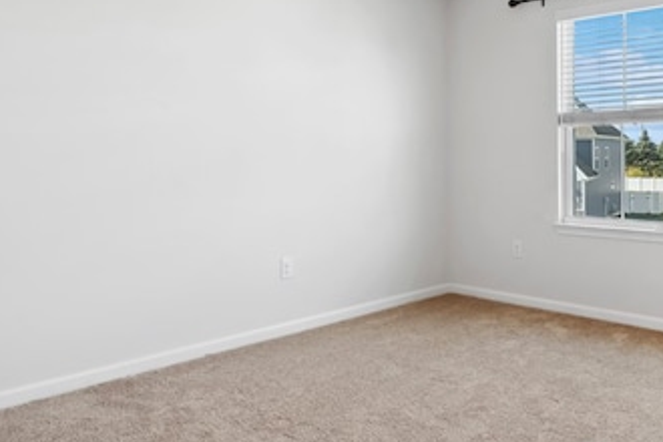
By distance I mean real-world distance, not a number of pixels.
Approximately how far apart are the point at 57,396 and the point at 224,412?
823 millimetres

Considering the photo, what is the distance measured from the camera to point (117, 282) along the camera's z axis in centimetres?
362

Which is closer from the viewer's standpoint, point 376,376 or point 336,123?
point 376,376

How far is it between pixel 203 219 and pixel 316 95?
1070mm

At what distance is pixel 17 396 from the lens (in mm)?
3343

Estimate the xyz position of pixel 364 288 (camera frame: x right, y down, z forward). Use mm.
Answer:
(242, 447, 4725)

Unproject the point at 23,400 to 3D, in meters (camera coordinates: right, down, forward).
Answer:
(-1.31, 0.76, 3.35)

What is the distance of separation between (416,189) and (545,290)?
3.83 feet

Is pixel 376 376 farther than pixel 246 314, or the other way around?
pixel 246 314

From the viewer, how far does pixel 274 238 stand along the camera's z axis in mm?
4210

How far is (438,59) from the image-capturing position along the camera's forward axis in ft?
16.6

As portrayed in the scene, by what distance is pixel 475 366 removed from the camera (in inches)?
138

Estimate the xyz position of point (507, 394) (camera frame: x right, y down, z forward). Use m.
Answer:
(0.80, 0.79, 3.11)

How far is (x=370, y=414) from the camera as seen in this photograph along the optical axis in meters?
2.99

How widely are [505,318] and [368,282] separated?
0.96 metres

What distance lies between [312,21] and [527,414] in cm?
267

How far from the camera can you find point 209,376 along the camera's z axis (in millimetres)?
3594

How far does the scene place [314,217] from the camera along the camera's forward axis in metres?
4.40

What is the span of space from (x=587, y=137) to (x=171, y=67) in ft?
8.70

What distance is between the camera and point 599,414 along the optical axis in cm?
282

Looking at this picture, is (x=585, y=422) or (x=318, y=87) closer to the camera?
(x=585, y=422)

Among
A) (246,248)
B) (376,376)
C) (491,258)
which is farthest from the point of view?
(491,258)

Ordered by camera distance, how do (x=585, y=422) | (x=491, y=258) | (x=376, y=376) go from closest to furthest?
(x=585, y=422) → (x=376, y=376) → (x=491, y=258)
